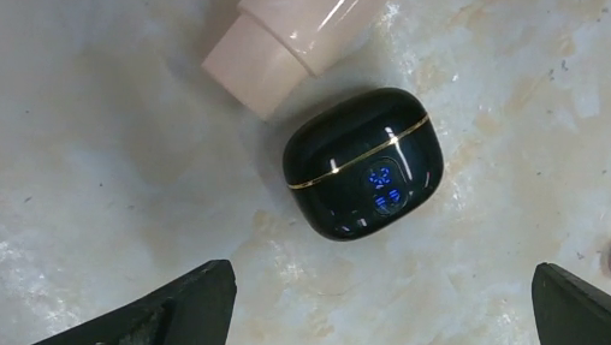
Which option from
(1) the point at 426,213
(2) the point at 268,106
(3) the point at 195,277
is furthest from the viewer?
(1) the point at 426,213

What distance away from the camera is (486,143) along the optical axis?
201 millimetres

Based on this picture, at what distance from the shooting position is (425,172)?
0.574 feet

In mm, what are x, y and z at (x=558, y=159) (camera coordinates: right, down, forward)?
(108, -6, 211)

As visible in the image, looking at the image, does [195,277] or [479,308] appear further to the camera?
[479,308]

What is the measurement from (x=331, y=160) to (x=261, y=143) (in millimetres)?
29

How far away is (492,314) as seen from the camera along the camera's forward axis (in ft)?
0.723

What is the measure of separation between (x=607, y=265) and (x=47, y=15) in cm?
24.5

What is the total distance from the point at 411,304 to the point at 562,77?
4.42 inches

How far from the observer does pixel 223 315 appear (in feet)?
0.465

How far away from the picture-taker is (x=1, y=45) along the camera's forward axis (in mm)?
161

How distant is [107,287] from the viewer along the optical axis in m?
0.182

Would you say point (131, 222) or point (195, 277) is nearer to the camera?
point (195, 277)

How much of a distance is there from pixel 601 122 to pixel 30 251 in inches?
8.75

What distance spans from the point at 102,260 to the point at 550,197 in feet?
0.580

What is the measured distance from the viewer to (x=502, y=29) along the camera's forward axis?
193mm

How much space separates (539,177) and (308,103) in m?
0.105

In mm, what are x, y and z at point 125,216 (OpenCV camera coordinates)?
(-58, 15, 178)

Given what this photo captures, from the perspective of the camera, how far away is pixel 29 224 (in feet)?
0.566

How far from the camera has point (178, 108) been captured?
17.4cm

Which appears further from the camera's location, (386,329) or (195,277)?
(386,329)

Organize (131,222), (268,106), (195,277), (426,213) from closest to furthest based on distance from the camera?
(195,277) < (268,106) < (131,222) < (426,213)

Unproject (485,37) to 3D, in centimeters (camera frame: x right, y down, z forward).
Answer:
(6.8, -5.1, 19.2)
